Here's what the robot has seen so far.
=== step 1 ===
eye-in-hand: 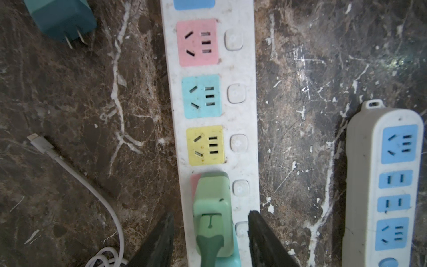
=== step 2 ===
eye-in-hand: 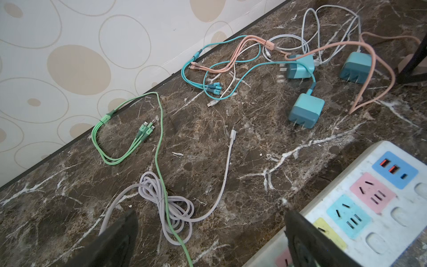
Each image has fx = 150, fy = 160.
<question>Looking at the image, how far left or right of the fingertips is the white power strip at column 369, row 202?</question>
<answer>Right: 0.191 m</answer>
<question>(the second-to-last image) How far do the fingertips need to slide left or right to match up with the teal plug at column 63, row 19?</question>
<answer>Left: 0.128 m</answer>
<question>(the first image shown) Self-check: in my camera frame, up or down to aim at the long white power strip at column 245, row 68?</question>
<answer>Up</answer>
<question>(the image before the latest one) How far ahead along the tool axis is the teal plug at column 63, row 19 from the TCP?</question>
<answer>0.099 m</answer>
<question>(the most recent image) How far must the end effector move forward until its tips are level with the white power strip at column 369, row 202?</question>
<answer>0.061 m</answer>
